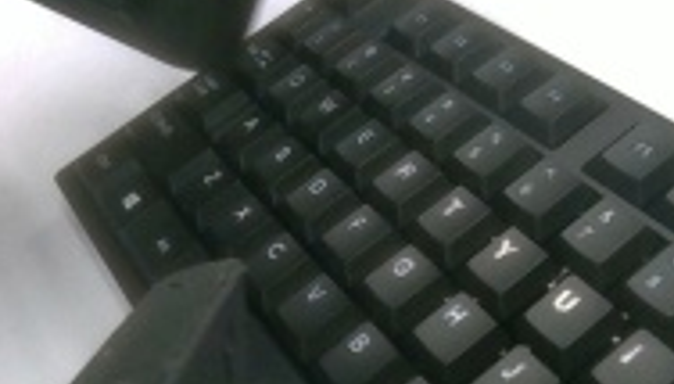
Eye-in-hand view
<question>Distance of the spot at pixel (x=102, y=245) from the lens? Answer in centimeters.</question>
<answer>Roughly 22.4 centimeters from the viewpoint.</answer>
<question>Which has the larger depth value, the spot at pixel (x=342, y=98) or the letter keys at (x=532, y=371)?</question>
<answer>That's the spot at pixel (x=342, y=98).</answer>
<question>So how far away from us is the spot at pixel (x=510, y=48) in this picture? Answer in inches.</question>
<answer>It's roughly 8.4 inches from the lens.</answer>
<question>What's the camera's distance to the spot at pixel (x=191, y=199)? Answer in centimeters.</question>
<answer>Estimated at 21.8 centimeters.</answer>
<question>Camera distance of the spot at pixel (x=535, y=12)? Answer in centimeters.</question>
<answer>Somewhere near 25.7 centimeters.</answer>
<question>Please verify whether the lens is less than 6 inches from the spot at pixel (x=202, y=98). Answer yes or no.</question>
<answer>no</answer>
